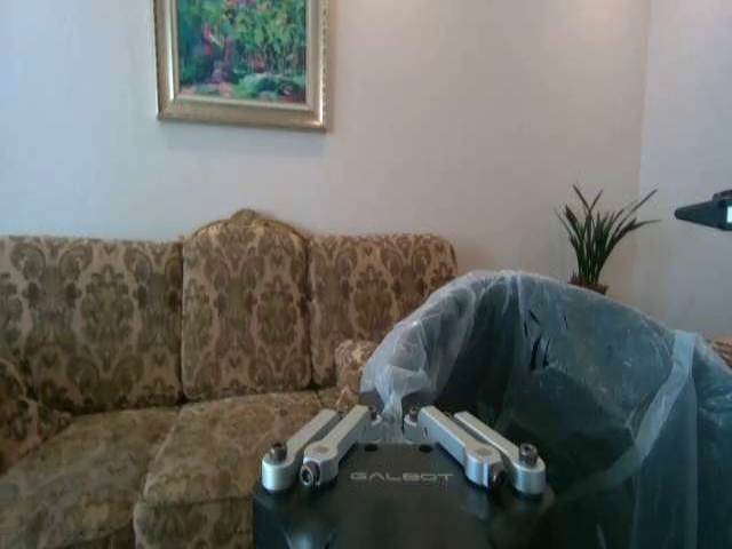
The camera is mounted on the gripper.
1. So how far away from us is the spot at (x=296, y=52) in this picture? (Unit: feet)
about 6.2 ft
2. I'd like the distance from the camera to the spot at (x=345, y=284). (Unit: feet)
about 5.6 ft
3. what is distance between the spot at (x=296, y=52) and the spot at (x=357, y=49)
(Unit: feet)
about 1.1 ft
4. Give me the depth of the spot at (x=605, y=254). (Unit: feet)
about 7.2 ft
